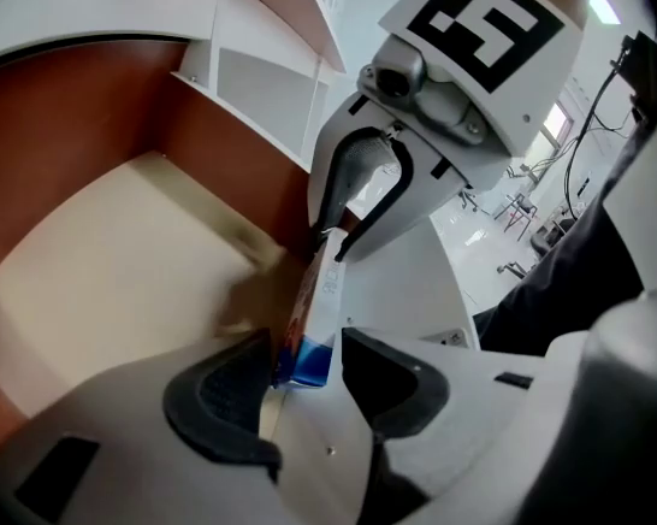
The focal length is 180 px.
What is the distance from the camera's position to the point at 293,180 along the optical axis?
141 mm

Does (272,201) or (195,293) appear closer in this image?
(195,293)

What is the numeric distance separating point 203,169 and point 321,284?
0.528ft

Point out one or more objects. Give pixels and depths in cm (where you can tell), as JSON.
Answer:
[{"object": "small box", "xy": [321, 293], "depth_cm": 10.2}, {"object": "open drawer", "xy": [102, 264]}]

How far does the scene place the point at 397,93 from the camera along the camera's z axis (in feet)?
0.293

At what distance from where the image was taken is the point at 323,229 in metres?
0.133

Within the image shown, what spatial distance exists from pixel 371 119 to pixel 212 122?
132 millimetres

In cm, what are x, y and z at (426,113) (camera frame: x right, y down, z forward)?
(6.5, -9.0, 8.6)

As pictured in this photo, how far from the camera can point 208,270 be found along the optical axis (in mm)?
128

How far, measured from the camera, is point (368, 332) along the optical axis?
0.084 meters

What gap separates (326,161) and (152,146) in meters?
0.202

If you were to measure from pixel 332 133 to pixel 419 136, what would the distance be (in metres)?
0.059

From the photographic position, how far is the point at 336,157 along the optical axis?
11.5 centimetres

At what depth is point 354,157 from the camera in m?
0.121

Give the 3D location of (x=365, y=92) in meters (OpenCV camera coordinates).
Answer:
(0.030, -0.117, 0.095)

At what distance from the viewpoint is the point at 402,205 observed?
0.110m

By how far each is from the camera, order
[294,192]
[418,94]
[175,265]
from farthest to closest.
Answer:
[294,192] → [175,265] → [418,94]

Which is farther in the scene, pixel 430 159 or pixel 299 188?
pixel 299 188
